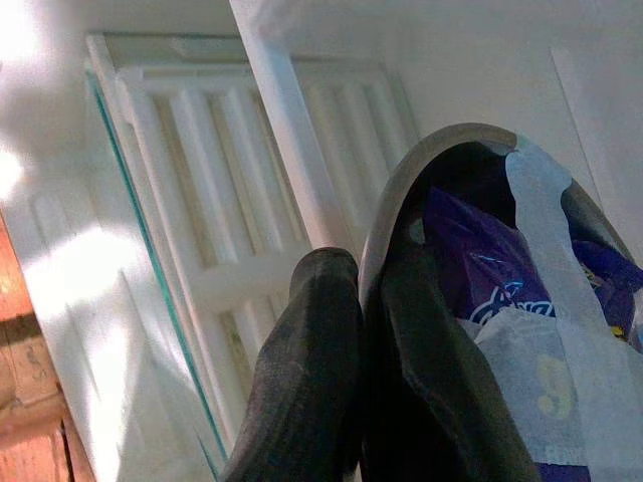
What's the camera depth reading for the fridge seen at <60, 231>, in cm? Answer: Approx. 42.7 cm
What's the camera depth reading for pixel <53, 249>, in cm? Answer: Approx. 42.2 cm
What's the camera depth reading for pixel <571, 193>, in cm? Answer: Approx. 14.0 cm
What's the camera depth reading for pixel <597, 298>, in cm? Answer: Approx. 12.1 cm
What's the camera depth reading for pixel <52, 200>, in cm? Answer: Approx. 42.6 cm
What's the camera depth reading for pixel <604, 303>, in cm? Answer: Approx. 12.4 cm
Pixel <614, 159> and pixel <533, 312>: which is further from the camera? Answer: Pixel <614, 159>
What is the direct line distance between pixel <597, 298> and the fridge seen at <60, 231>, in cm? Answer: Approx. 47.1 cm
